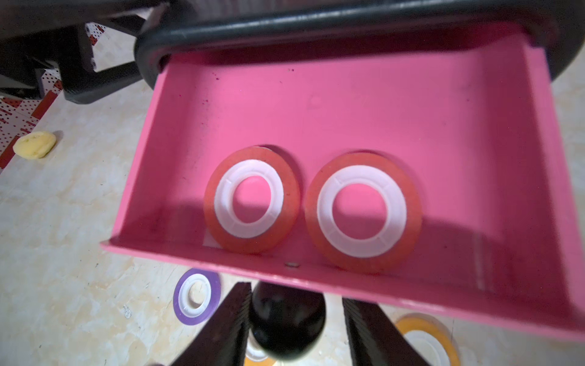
Operator: If a robot told to pick up whichever of the glossy black knob or the purple roll at <192, 314> is on the left grabbed the wrong one, which did it grab?
Robot: the glossy black knob
Operator: Which direction, right or left, would a camera pan that heads toward the pink drawer at <449, 107>?
Robot: right
Operator: To reach the purple roll at <192, 314> from the image centre, should the gripper move towards or away from the image's right edge?
Robot: away from
Operator: Dragging both straight at the camera, does the orange tape roll at <244, 238> reach it after the purple roll at <192, 314>?
Robot: no
Operator: If the two objects were slid sideways until they lined up along the camera's line of sight, which would be blocked from view, the glossy black knob or the purple roll at <192, 314>?
Robot: the purple roll
